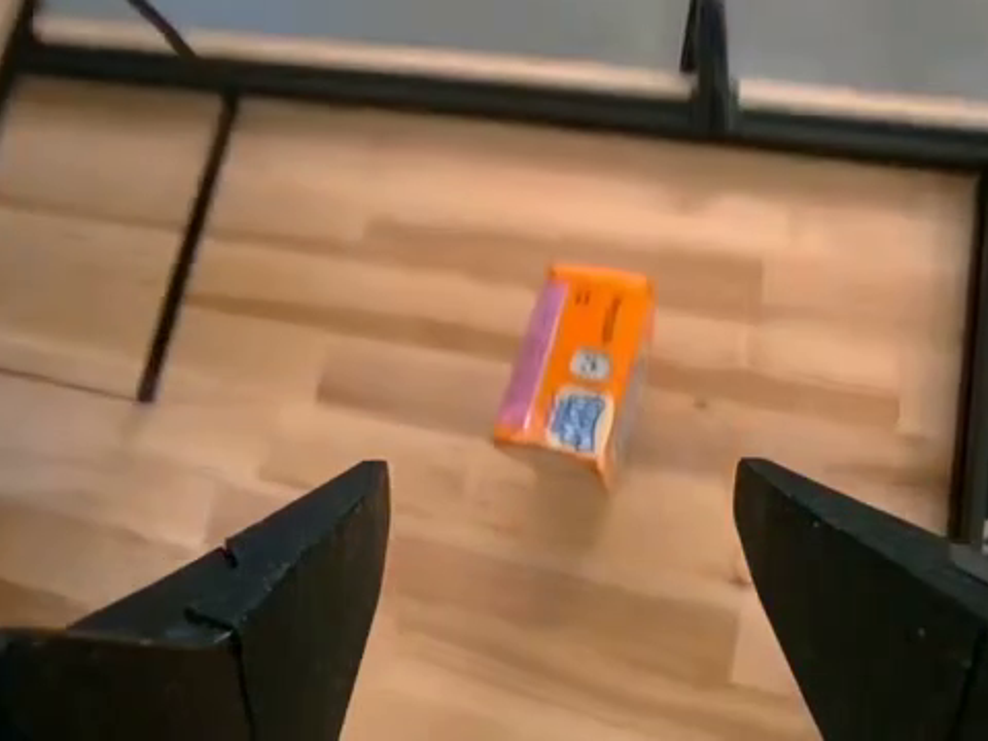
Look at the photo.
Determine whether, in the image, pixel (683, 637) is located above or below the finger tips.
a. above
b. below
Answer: b
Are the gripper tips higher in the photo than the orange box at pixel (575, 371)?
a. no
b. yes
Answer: a
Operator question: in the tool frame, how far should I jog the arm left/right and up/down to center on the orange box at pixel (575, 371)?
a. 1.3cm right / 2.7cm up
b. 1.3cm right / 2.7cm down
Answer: b
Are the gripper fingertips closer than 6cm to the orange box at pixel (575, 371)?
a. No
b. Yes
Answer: a
